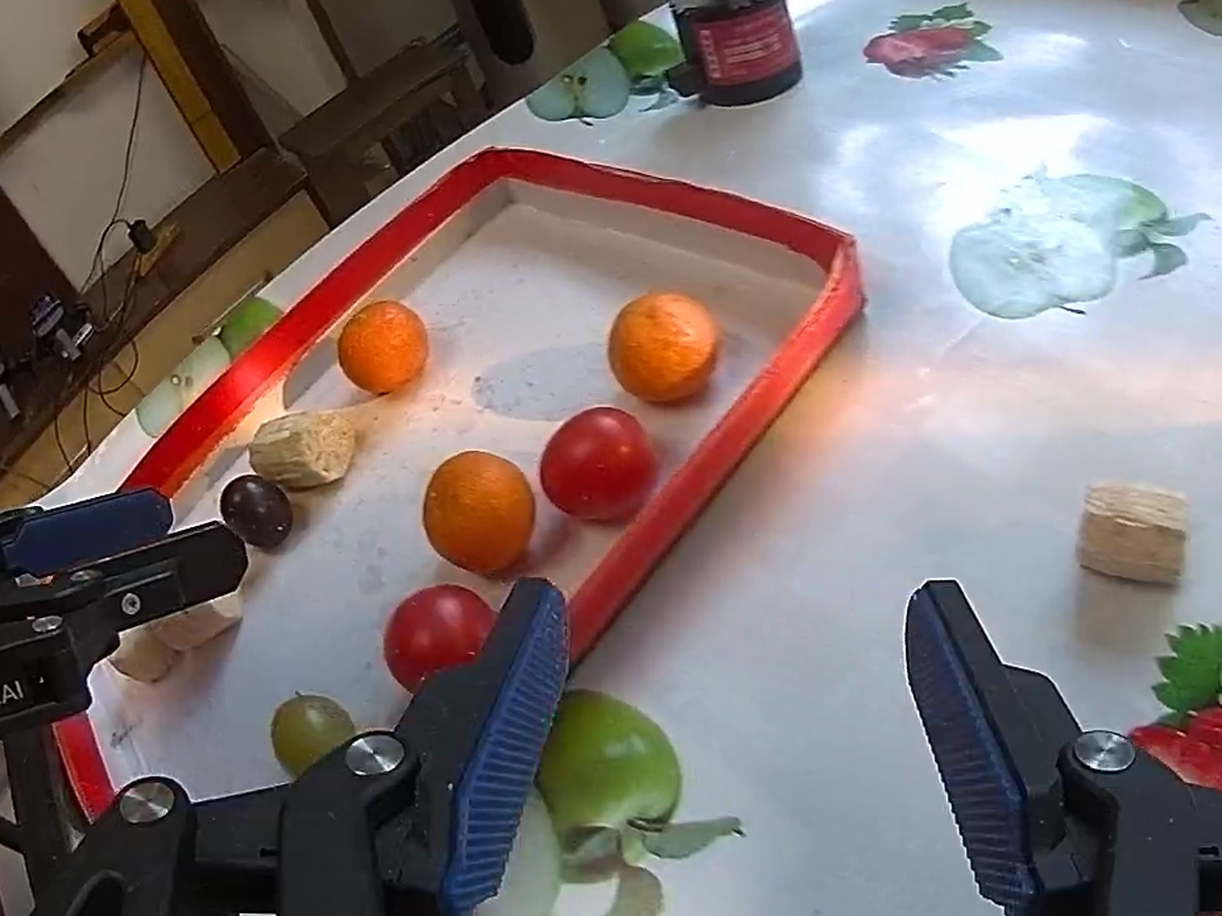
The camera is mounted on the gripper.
Query: At a 6 centimeters opening, is the orange near [662, 340] narrow enough for the gripper fingers?
Result: yes
Query: Relative to the orange near [662, 340], is the red label closer to or farther from the camera?
Result: farther
Query: Direction in the image for moving the red label to the orange near [662, 340]? Answer up or down.
Result: down
